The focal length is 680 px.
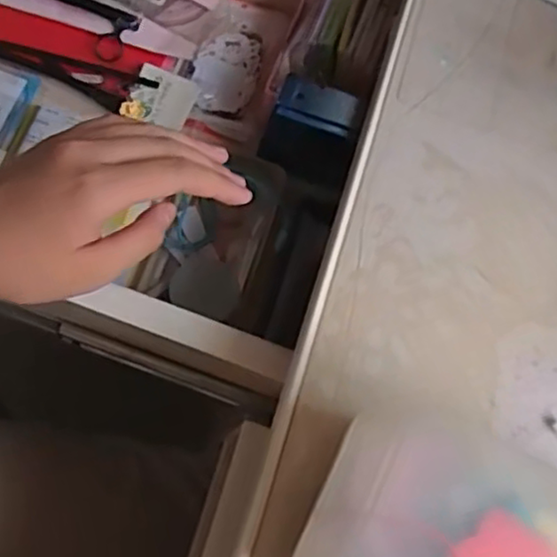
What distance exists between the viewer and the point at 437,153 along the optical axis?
419 mm

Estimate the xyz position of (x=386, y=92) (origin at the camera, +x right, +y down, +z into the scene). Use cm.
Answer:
(6.2, -11.4, 42.1)

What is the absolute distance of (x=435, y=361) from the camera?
0.373 m

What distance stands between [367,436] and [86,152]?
0.578ft

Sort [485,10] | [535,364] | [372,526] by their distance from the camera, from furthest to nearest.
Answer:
[485,10], [535,364], [372,526]

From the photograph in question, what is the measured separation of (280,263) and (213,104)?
14.7cm

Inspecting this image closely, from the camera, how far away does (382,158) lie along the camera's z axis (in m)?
0.406

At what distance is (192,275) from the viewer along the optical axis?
482mm

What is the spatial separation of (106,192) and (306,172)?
249 millimetres

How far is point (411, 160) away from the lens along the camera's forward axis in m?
0.411

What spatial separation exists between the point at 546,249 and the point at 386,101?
0.405 feet

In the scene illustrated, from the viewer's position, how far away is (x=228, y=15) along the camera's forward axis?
1.848 ft

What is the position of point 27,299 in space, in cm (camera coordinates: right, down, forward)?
(-12.2, 1.0, 31.3)

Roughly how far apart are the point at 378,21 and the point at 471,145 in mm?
134

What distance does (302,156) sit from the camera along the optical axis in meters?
0.521

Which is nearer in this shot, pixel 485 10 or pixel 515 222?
pixel 515 222

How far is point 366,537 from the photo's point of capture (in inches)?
10.58

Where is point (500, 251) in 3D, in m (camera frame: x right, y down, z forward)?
(0.120, -0.017, 0.404)

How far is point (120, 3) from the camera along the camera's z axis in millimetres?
524

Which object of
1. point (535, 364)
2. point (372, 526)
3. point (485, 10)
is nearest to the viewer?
point (372, 526)

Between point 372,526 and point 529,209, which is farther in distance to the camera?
point 529,209

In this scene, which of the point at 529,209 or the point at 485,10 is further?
the point at 485,10

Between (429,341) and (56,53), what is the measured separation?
35.9cm
